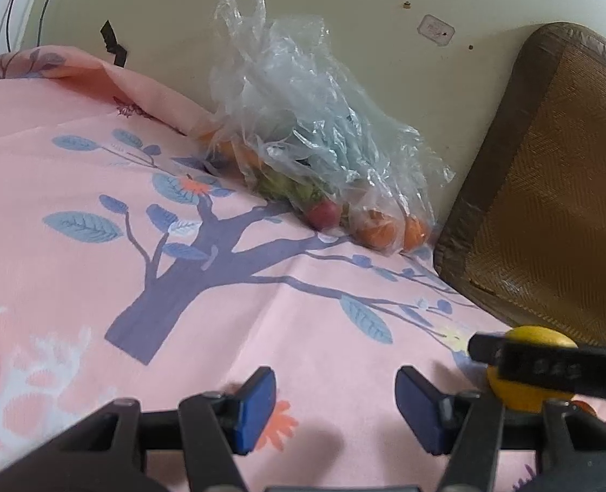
how far away is point (162, 441) from the camera in this shot
Roughly 9.1 centimeters.
I'd like the distance from the camera to point (435, 424).
I'd estimate 9.9 centimeters.
What is the depth value of point (574, 30)?
Approximately 30.6 centimeters.
I want to know how far point (225, 31) is from point (456, 46).
My estimate is 23.3 centimeters.
Need to know how much deeper point (456, 46) is than point (337, 471).
That's about 21.7 centimeters.
What's the depth of point (225, 31) in this frame?
I'd say 35.7 centimeters.
For this image, determine the depth of point (137, 406).
About 9.5 centimeters from the camera.
